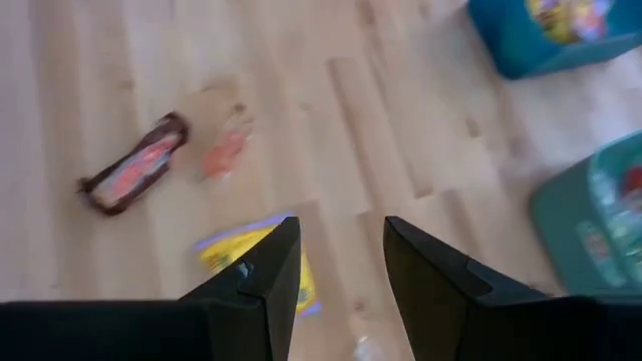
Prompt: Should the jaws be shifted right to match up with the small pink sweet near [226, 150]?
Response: No

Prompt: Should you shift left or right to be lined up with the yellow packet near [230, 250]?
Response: Hmm, left.

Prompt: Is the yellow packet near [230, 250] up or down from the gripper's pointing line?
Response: Go down.

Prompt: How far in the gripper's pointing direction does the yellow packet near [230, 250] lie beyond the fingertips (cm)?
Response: Roughly 11.9 centimetres.

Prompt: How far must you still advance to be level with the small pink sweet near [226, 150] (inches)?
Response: About 6.7 inches, forward only.

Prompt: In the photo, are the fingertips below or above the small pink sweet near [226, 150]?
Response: The fingertips appear below the small pink sweet near [226, 150] in the photo.

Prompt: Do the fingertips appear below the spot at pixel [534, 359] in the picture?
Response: No.

